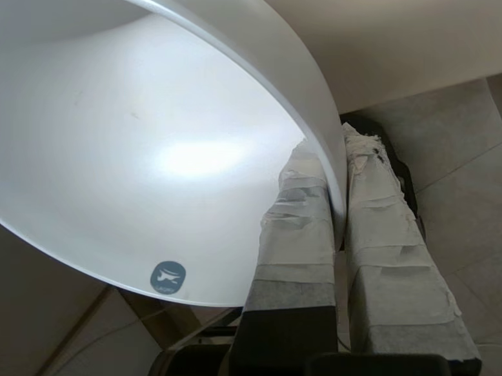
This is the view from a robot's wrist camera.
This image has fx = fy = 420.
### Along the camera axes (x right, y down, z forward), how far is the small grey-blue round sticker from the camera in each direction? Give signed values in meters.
(-0.051, 0.040, 0.157)

